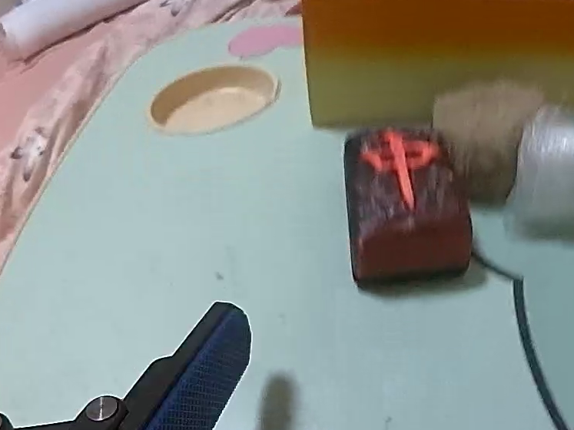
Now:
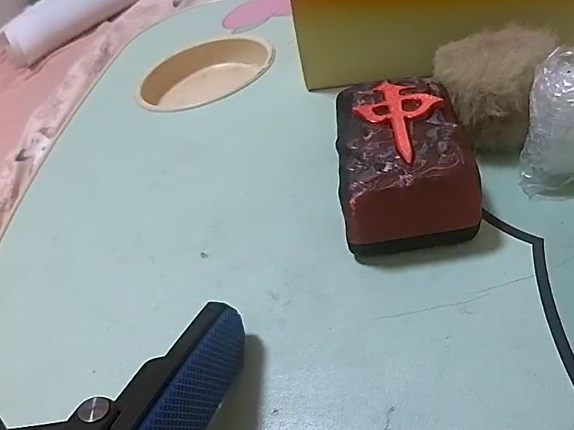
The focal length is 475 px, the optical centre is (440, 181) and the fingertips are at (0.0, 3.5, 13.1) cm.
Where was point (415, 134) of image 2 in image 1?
[416, 182]
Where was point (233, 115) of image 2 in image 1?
[241, 144]
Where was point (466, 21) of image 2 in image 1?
[462, 72]
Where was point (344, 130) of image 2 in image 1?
[352, 174]
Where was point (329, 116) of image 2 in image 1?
[336, 157]
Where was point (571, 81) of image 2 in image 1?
[554, 141]
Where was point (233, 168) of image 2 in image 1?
[243, 197]
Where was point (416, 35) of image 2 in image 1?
[417, 82]
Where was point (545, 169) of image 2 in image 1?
[527, 217]
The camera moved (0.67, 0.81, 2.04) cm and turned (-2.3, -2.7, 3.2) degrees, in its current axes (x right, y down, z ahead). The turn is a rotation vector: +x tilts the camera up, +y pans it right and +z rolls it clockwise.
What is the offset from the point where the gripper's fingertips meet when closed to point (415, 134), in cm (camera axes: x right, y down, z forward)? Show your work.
In image 1: (416, 182)
Lens distortion: small
Corrected for the turn = (416, 182) rotated by (2.3, 2.7, -3.2) degrees = (438, 164)
Parallax in y = 164 − 134 = 30 px
Pixels from centre = 164 − 181 = -17 px
Depth = (focal length × move down − pixels from centre × move ahead) ÷ parallax = (475 × 0.81 − (-17) × 2.04) ÷ 30 = (384.75 − (-34.68)) ÷ 30 = 419.43 ÷ 30 = 14.0 cm
Right of the camera = (x − centre x) × depth ÷ focal length = (415 − 440) × 14.0 ÷ 475 = -0.7 cm
Down from the camera = (y − centre y) × depth ÷ focal length = (134 − 181) × 14.0 ÷ 475 = -1.4 cm
Offset = (right, down, depth) − fingertips = (-0.7, -1.4, 14.0) − (0.0, 3.5, 13.1) = (-0.7, -4.9, 0.9) cm
Would the fingertips close on that exact spot? no
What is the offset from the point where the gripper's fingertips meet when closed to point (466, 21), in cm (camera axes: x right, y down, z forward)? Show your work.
In image 1: (462, 72)
Lens distortion: too large to triangulate
Estimated depth ≈ 20.4 cm
Right of the camera ≈ 1.2 cm
Down from the camera ≈ -7.2 cm
Offset = (right, down, depth) − fingertips = (1.2, -7.2, 20.4) − (0.0, 3.5, 13.1) = (1.2, -10.7, 7.3) cm
Would the fingertips close on that exact spot? no
